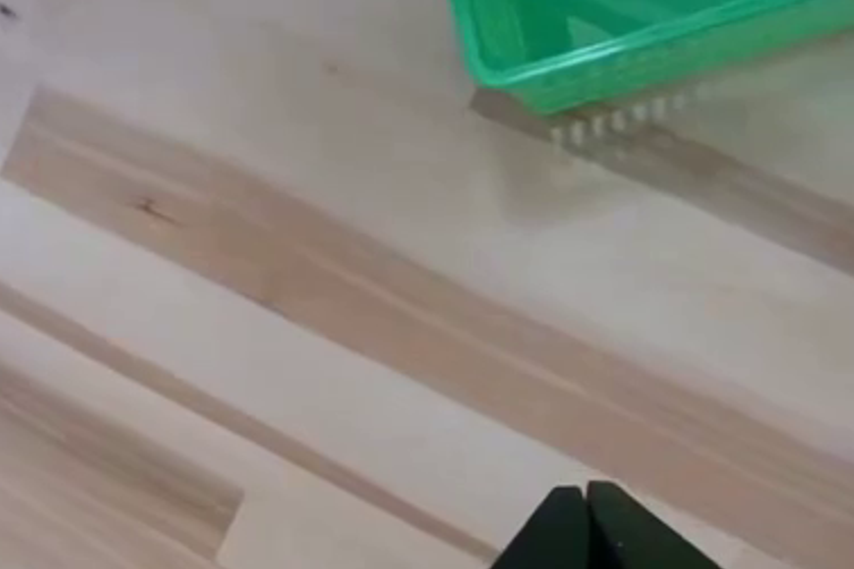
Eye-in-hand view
From the fingertips, the distance to the angled green basket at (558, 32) comes to 190 mm.
